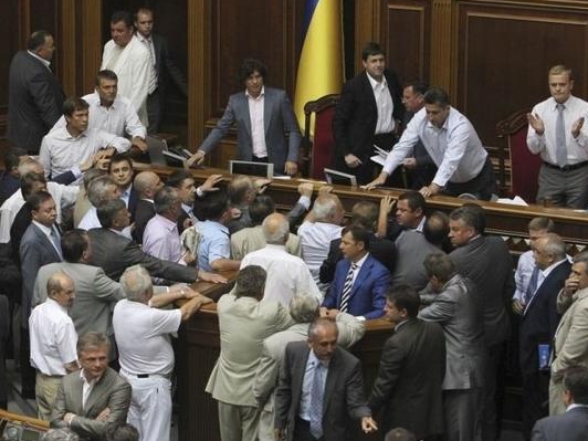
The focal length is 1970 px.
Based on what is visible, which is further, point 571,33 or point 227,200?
point 571,33

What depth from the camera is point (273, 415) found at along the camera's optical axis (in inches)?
413

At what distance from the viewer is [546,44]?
14.4m

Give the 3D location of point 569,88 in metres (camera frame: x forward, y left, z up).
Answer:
(13.10, -1.83, 0.87)

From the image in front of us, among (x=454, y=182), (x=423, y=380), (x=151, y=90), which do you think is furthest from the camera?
(x=151, y=90)

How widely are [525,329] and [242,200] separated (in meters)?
2.05

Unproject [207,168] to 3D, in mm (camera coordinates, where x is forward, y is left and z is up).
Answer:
(13719, 603, 361)

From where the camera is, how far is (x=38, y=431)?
33.2 feet

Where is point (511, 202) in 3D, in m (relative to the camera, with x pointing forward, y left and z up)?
(12.55, -1.38, 0.11)

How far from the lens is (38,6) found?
52.6 ft

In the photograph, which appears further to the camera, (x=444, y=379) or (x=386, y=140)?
(x=386, y=140)

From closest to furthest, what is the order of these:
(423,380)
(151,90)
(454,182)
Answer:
1. (423,380)
2. (454,182)
3. (151,90)

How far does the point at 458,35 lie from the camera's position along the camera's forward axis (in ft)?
48.3

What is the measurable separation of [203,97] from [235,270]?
4456mm

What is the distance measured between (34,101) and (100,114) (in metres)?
0.66

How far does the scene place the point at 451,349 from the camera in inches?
427

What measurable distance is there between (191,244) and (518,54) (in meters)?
3.72

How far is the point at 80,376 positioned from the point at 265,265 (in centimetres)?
142

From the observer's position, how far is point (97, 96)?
13719 mm

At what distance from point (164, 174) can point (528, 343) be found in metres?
3.29

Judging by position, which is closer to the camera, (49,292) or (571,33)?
(49,292)

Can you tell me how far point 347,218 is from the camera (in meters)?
12.7

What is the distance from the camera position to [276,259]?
1098 cm
